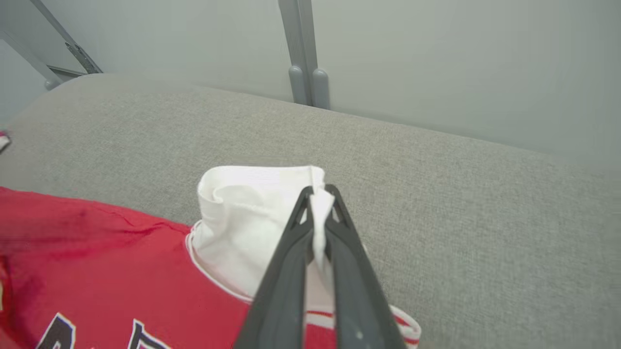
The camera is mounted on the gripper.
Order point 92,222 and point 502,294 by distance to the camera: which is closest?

Point 502,294

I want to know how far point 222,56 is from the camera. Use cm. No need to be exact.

Around 67 cm

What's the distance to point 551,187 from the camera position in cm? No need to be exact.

Around 23 cm

